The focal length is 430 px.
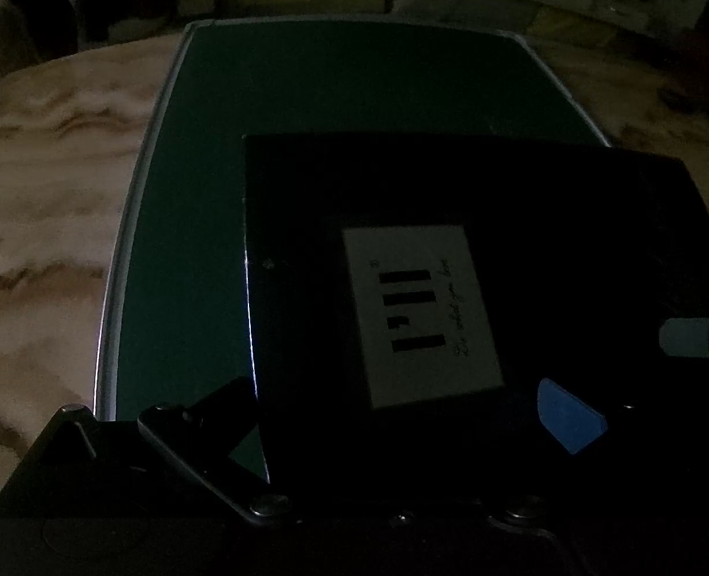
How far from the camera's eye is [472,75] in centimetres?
52.1

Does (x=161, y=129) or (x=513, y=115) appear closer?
(x=161, y=129)

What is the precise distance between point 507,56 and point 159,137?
0.515 m

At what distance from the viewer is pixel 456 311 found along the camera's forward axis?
0.144m

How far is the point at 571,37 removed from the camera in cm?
169.3

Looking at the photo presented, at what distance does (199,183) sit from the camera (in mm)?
372

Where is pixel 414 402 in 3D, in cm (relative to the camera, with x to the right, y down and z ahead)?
(1.8, 3.6, 13.1)

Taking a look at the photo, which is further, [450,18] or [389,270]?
[450,18]

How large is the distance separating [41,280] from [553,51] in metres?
0.839

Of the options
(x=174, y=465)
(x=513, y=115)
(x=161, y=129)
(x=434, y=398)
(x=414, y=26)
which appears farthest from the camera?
(x=414, y=26)

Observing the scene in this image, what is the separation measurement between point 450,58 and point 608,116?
0.264m

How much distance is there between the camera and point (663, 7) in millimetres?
1616

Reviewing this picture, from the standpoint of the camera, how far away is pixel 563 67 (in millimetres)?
616

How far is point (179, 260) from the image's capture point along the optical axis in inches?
12.89

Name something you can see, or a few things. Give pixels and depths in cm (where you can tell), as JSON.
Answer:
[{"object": "dark green mat", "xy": [285, 95], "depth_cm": 45.3}, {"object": "flat black box", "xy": [475, 262], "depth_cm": 15.2}, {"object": "white label", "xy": [423, 314], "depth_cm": 14.2}, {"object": "marble-patterned table", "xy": [25, 216]}]

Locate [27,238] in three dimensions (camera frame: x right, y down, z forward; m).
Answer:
(-0.326, -0.045, 0.335)

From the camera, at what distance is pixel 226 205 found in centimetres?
36.0

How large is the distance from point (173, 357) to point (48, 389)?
115 mm
